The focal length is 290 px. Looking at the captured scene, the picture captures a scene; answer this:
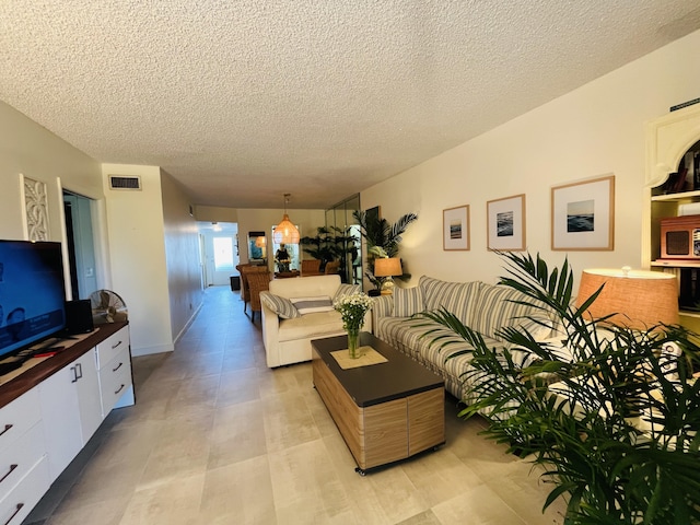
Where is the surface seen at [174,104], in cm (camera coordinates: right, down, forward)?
(-134, -121, 221)

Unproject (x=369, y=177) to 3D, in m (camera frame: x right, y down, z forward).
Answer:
(0.33, -1.45, 4.96)

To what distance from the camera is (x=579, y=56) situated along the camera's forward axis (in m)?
1.83

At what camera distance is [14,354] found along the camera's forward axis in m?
1.64

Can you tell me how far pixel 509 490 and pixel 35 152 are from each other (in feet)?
13.6

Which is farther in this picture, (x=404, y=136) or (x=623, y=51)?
(x=404, y=136)

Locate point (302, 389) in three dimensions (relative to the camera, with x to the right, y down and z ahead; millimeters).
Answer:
(-453, 1214, 2760)

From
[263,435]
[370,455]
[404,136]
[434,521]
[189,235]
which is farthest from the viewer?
[189,235]

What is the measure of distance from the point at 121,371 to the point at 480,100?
364 cm

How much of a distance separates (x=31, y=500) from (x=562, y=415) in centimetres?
222

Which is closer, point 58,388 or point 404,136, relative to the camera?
point 58,388

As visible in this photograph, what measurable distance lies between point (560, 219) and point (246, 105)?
2744 millimetres

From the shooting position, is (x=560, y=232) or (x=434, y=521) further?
(x=560, y=232)

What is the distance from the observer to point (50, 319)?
1936 mm

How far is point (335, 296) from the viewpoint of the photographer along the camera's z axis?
414cm

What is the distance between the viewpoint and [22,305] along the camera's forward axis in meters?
1.70

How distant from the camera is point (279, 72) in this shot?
1.86 metres

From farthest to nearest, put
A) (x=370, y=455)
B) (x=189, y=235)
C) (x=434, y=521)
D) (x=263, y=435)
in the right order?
(x=189, y=235)
(x=263, y=435)
(x=370, y=455)
(x=434, y=521)

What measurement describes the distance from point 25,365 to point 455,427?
2.67 meters

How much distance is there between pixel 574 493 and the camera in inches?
25.7

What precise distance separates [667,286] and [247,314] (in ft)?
19.9

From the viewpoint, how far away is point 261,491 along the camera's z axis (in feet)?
5.36

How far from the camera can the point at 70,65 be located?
171cm
